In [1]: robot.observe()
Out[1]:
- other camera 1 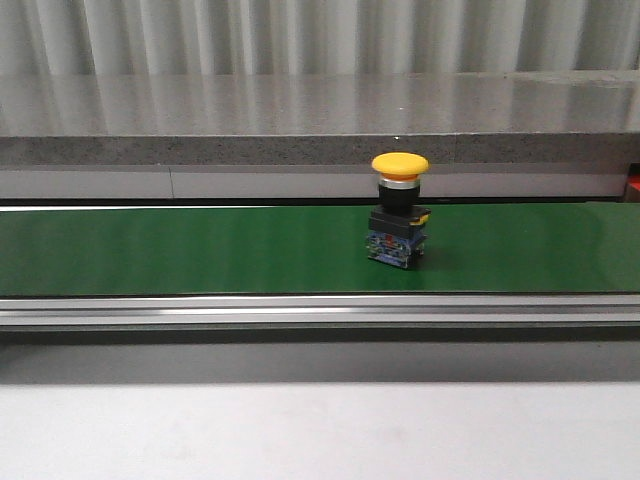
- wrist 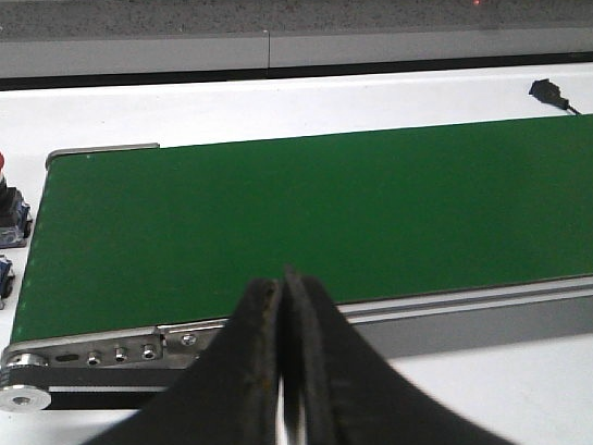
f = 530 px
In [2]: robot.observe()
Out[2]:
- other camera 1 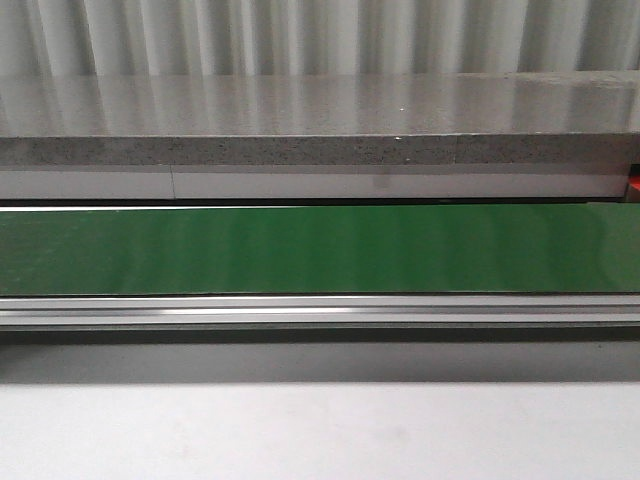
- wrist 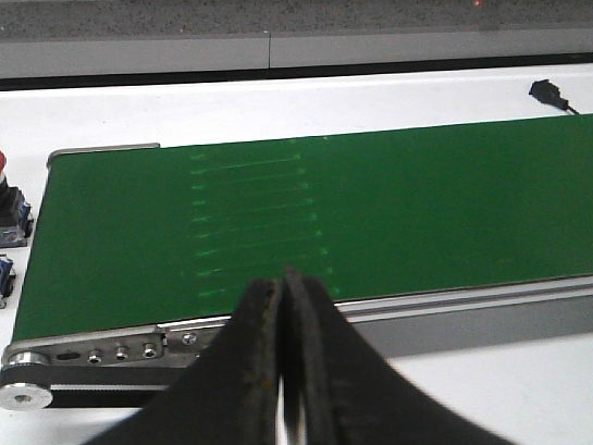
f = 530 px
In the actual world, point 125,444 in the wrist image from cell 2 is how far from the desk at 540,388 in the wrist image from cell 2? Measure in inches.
13.8

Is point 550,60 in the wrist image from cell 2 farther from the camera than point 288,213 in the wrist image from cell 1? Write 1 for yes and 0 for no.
1

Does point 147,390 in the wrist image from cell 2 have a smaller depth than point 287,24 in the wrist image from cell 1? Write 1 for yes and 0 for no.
1

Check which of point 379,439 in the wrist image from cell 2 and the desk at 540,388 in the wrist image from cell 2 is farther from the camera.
desk at 540,388 in the wrist image from cell 2

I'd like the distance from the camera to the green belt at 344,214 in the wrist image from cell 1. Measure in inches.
13.8

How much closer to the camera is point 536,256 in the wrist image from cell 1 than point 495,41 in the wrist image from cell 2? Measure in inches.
10.1

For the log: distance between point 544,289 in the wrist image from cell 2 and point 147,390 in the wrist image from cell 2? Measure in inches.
9.3

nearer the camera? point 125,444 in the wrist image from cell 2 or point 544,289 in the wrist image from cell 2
point 125,444 in the wrist image from cell 2

